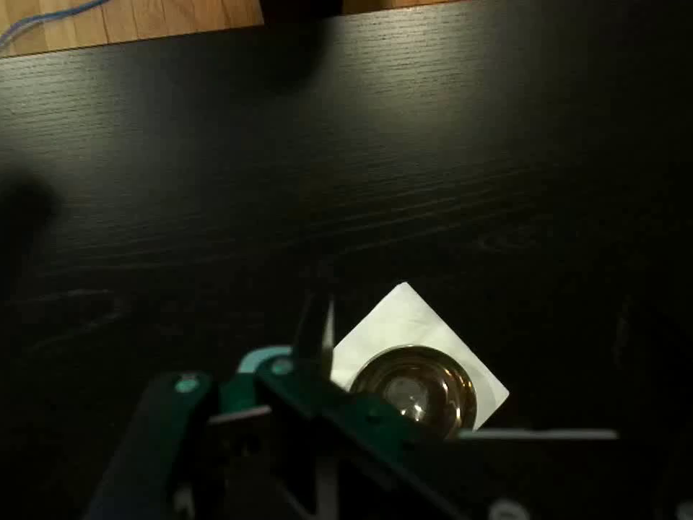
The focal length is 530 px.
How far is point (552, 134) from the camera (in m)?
0.544
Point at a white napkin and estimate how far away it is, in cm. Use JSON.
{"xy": [401, 322], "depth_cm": 53.2}
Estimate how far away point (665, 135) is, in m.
0.558
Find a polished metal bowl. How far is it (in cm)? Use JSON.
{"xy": [411, 374], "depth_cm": 51.0}
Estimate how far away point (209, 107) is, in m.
0.504
